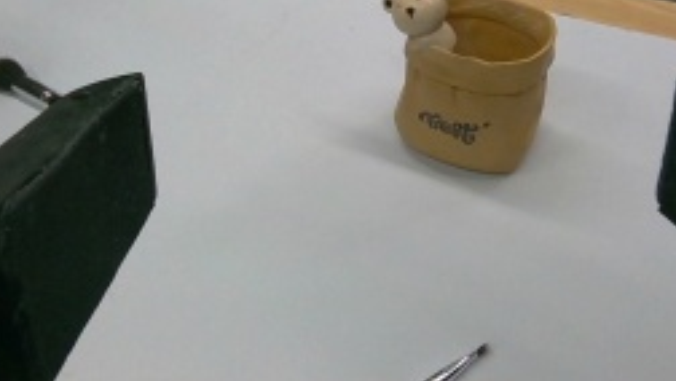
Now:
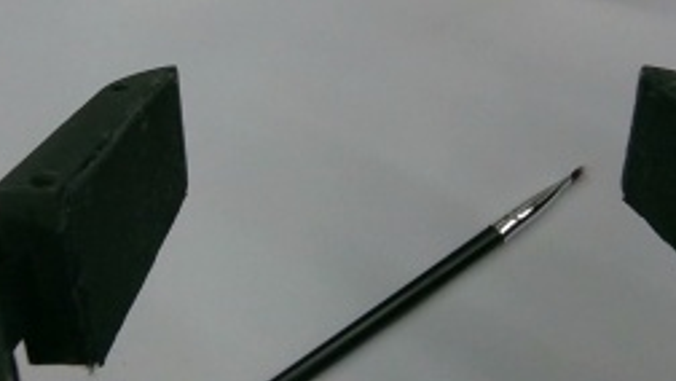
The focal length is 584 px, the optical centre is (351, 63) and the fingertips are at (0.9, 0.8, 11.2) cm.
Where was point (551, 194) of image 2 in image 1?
[459, 366]
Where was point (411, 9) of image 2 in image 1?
[372, 214]
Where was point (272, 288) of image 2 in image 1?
out of view
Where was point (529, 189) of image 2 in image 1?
[446, 356]
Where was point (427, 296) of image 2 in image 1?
out of view
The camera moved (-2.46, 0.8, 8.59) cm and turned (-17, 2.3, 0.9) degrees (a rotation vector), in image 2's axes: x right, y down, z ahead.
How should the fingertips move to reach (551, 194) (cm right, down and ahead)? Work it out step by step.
Same point in image 1: (459, 366)
Lens distortion: small
Corrected for the turn = (459, 366) rotated by (17, -2.3, -0.9) degrees = (429, 168)
Disparity in x = 429 − 551 = -122 px
Pixels from centre = 429 − 351 = 78 px
Depth = (focal length × move right − pixels from centre × move ahead) / disparity = (584 × (-2.46) − 78 × 8.59) / (-122) = (-1436.64 − 670.02) / (-122) = -2106.66 / (-122) = 17.3 cm
Right of the camera = (x − centre x) × depth / focal length = (551 − 351) × 17.3 / 584 = 5.9 cm
Down from the camera = (y − centre y) × depth / focal length = (194 − 63) × 17.3 / 584 = 3.9 cm
From the fingertips = (right, down, depth) − fingertips = (5.9, 3.9, 17.3) − (0.9, 0.8, 11.2) = (5.0, 3.1, 6.1) cm
If I closed now, would that point be between the fingertips? no
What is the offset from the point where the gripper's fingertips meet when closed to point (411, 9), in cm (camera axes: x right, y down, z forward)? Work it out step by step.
Same point in image 1: (372, 214)
Lens distortion: small
Corrected for the turn = (372, 214) rotated by (17, -2.3, -0.9) degrees = (349, 37)
Disparity in x = 349 − 411 = -62 px
Pixels from centre = 349 − 351 = -2 px
Depth = (focal length × move right − pixels from centre × move ahead) / disparity = (584 × (-2.46) − (-2) × 8.59) / (-62) = (-1436.64 − (-17.18)) / (-62) = -1419.46 / (-62) = 22.9 cm
Right of the camera = (x − centre x) × depth / focal length = (411 − 351) × 22.9 / 584 = 2.4 cm
Down from the camera = (y − centre y) × depth / focal length = (9 − 63) × 22.9 / 584 = -2.1 cm
From the fingertips = (right, down, depth) − fingertips = (2.4, -2.1, 22.9) − (0.9, 0.8, 11.2) = (1.5, -2.9, 11.7) cm
If I closed now, would that point be between the fingertips? no
